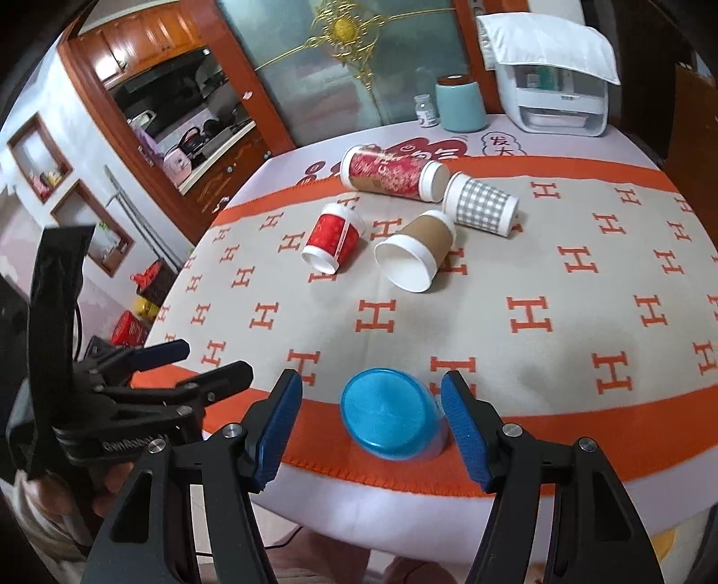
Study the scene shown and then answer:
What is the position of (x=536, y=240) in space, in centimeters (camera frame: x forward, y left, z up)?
(31.4, -22.1, 9.2)

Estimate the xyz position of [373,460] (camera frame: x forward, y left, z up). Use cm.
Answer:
(23.9, -0.2, -14.7)

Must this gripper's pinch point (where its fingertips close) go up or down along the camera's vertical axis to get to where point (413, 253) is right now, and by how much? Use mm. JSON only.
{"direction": "up", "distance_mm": 93}

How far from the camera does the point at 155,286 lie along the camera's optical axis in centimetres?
116.8

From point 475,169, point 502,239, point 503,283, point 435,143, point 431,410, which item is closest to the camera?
point 431,410

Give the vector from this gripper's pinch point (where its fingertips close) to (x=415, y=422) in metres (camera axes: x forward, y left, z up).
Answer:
(0.026, -0.026, -0.032)

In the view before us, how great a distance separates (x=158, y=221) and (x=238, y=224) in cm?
116.2

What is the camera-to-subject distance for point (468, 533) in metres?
0.17

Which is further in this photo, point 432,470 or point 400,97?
point 400,97

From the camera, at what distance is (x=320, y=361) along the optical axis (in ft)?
1.05

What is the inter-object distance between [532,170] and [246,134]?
6.579 feet

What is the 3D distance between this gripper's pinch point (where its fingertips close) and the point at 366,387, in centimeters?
5.0

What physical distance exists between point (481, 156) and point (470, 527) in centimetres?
59.0

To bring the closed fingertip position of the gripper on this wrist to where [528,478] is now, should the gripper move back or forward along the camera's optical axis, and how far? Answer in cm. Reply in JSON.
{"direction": "back", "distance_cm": 7.6}

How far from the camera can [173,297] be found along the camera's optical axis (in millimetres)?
539

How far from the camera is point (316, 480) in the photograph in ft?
0.79

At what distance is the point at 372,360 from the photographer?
0.30 meters

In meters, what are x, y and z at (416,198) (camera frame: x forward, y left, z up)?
(0.411, -0.072, 0.175)

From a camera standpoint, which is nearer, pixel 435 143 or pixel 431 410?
pixel 431 410

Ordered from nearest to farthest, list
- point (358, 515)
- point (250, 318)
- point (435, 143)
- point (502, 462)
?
point (502, 462), point (358, 515), point (250, 318), point (435, 143)

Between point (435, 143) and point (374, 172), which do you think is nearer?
point (374, 172)

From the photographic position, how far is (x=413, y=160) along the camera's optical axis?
37.6cm

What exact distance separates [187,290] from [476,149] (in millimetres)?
703

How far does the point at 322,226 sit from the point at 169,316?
434 millimetres

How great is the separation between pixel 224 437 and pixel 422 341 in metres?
0.24

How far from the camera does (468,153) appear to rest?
47.7 centimetres

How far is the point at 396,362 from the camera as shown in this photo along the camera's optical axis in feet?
0.95
